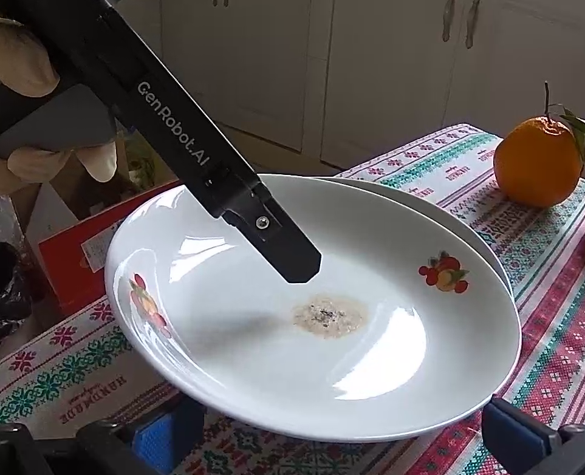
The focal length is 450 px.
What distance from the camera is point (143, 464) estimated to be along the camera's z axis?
0.072m

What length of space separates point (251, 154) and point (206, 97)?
0.315m

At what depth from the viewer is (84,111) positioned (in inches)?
7.05

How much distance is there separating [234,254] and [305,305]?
41 mm

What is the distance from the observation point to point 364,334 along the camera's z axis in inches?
6.90

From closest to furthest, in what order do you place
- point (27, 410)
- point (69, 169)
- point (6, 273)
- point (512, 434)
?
point (512, 434), point (27, 410), point (6, 273), point (69, 169)

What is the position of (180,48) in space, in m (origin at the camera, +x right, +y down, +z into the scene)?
(-0.461, -0.764, 1.680)

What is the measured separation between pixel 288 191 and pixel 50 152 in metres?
0.124

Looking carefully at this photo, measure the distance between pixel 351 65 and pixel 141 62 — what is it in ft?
3.874

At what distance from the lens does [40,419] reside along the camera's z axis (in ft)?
0.627

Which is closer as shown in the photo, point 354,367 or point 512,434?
point 512,434

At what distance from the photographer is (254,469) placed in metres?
0.178

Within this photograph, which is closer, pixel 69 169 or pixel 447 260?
pixel 447 260

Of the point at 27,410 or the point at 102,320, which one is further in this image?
the point at 102,320

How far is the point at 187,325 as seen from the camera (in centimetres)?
16.8

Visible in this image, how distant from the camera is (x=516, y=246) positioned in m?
0.318

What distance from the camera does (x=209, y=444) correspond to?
0.614 ft

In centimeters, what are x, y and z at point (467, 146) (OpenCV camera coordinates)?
(18.5, -10.2, 45.5)

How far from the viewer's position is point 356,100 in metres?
1.253

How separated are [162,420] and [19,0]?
159 mm

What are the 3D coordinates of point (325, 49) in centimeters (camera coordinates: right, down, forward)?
(8.5, -55.1, 124.2)

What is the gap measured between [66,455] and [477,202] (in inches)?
14.48

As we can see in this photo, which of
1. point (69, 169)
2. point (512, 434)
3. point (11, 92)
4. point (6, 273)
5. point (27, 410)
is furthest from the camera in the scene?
point (69, 169)
